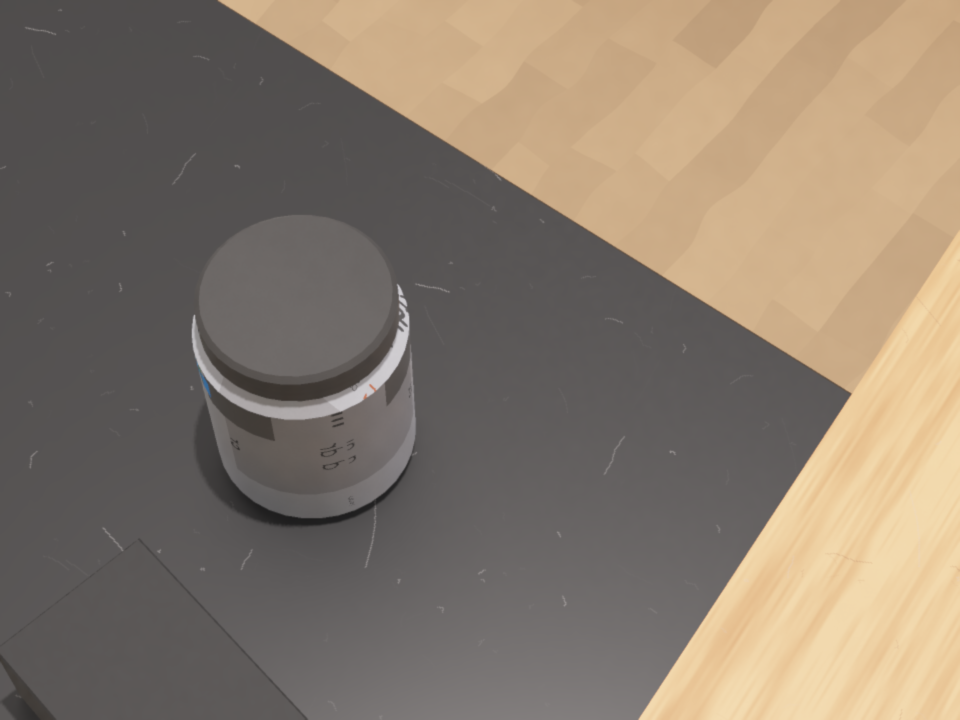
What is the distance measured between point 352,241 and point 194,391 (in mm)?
121

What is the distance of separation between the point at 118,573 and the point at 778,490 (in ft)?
0.820

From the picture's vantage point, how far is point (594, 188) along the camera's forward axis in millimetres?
1729

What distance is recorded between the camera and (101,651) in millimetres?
619

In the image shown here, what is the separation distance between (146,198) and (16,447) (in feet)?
0.416

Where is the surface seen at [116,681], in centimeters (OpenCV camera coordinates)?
(-12.2, 10.8, 61.4)

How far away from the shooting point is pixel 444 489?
0.700 m

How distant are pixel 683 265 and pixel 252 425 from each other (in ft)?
3.565

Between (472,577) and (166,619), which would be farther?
(472,577)

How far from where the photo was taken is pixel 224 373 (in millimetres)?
622

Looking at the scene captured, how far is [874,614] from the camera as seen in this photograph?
2.202 feet

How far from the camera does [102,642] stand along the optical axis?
62.1 cm

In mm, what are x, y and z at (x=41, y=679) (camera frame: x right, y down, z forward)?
(-148, 108, 614)

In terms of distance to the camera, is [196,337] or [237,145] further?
[237,145]

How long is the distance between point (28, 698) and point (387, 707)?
12.5cm

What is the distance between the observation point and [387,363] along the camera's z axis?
2.075 feet

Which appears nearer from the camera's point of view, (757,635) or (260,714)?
(260,714)

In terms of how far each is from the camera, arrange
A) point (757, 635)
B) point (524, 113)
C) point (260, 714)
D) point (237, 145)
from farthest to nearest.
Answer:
point (524, 113) → point (237, 145) → point (757, 635) → point (260, 714)

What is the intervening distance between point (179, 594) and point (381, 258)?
13.6cm

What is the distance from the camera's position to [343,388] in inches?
24.43

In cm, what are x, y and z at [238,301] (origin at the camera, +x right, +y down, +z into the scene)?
(-8.3, -2.0, 62.5)

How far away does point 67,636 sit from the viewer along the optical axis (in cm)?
62.2

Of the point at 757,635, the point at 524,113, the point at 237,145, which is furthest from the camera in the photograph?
the point at 524,113
